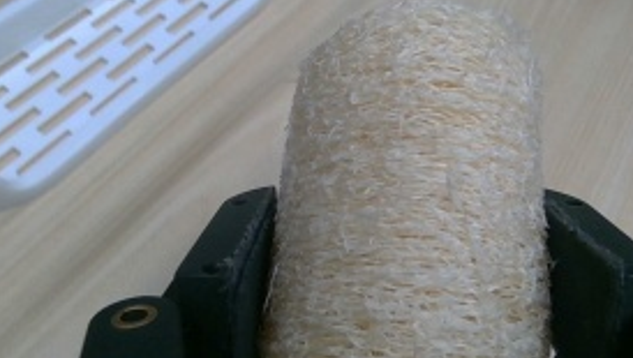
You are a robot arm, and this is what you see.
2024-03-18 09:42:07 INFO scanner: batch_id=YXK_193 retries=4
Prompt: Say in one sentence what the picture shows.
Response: The picture shows a rough beige loofah-like roll between two dark gripper jaws, with part of a white slotted tray behind it on a light wood-look surface.

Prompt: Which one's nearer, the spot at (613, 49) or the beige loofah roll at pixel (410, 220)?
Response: The beige loofah roll at pixel (410, 220).

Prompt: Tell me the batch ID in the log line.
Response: The batch ID is YXK_193.

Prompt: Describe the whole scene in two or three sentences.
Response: A beige, fibrous loofah-like roll fills the middle of the view, with dark gripper jaws on either side of it. Part of a white slotted tray is visible in the upper left. Both are over a light surface with a wood-grain look.

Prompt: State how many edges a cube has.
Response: A cube has 12 edges.

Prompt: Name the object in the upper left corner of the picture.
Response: A white slotted tray

